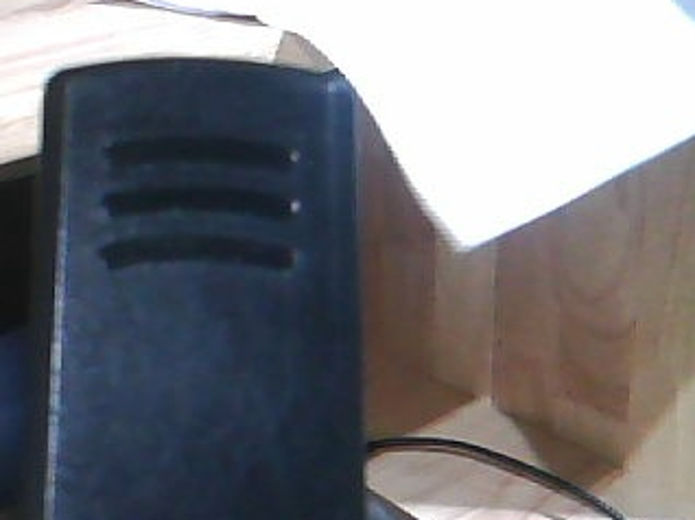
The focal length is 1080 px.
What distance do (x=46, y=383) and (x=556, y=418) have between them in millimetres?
650

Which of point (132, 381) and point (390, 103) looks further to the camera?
point (390, 103)

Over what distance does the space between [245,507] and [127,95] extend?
0.132ft

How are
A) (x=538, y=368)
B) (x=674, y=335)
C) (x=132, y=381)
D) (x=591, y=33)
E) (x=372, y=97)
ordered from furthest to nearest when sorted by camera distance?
(x=538, y=368), (x=674, y=335), (x=591, y=33), (x=372, y=97), (x=132, y=381)

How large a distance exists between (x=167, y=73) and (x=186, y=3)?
0.293 m

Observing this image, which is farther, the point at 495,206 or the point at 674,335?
the point at 674,335

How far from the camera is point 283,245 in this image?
10.1 cm

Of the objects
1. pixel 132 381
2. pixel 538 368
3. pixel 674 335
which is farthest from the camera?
pixel 538 368

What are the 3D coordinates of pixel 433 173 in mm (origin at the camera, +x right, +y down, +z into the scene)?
(25, -26, 334)

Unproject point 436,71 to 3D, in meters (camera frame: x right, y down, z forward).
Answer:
(0.027, -0.059, 0.350)

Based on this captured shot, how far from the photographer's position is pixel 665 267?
0.617 metres

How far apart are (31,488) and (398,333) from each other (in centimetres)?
72.0

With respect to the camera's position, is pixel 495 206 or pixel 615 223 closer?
pixel 495 206

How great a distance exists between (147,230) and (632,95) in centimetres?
31.4

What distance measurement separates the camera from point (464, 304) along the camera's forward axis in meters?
0.750

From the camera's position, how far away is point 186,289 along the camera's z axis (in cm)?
9.8

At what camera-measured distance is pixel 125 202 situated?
99 mm

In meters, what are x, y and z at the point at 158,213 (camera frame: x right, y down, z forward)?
(-0.017, -0.004, 0.099)

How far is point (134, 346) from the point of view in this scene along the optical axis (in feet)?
0.315

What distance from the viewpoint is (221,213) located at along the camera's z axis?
10.0 centimetres

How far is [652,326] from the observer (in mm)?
637

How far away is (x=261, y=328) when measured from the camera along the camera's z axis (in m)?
0.099
